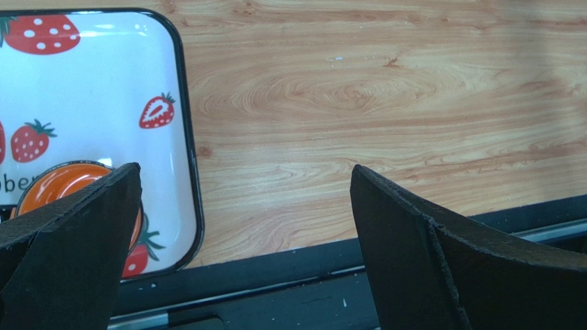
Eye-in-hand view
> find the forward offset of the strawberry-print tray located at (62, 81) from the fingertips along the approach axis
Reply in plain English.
Approx. 0.185 metres.
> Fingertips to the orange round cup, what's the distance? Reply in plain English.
The fingertips are 0.178 metres from the orange round cup.
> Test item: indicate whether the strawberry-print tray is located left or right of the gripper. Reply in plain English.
Left.
